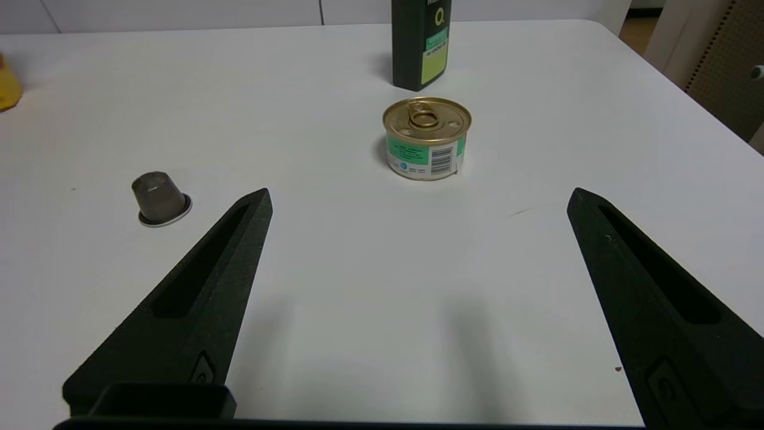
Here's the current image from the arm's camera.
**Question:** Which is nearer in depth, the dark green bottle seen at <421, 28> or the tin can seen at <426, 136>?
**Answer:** tin can

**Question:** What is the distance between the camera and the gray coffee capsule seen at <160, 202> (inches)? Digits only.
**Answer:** 10.6

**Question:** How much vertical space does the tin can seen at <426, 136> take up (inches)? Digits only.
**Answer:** 1.6

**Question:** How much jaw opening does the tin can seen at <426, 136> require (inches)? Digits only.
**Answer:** 2.3

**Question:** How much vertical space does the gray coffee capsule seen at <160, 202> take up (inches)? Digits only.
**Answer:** 1.2

